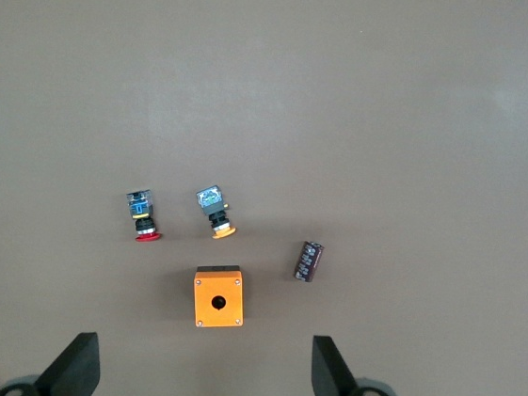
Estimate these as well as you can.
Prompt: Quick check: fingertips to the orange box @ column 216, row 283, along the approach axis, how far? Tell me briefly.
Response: Still 377 mm.

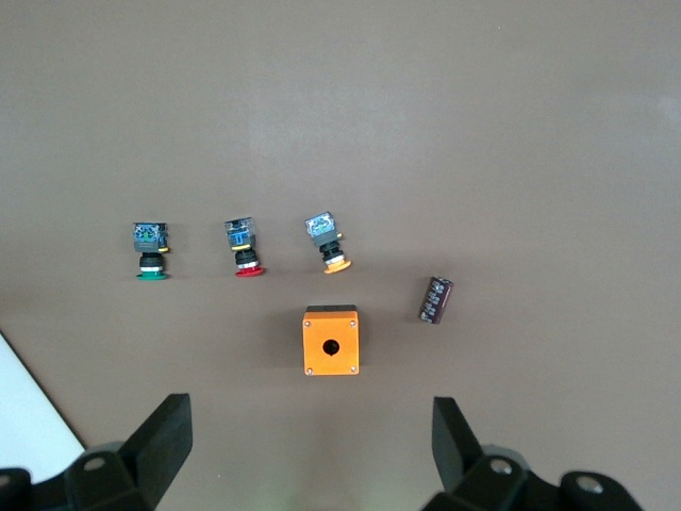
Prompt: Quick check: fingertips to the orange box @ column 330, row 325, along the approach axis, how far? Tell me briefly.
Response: Still 367 mm.

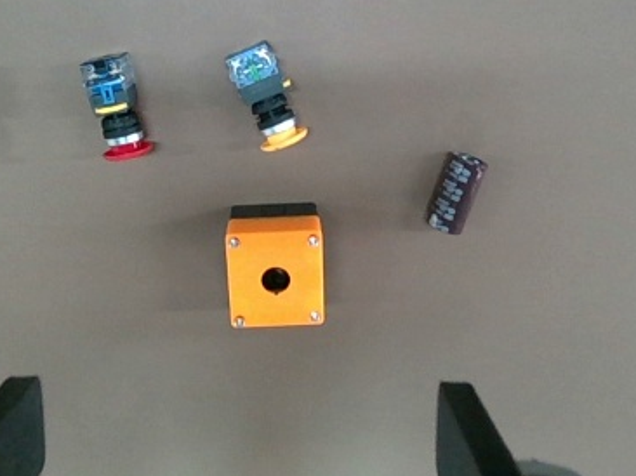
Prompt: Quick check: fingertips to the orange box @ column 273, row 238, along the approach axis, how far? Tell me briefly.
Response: Still 335 mm.

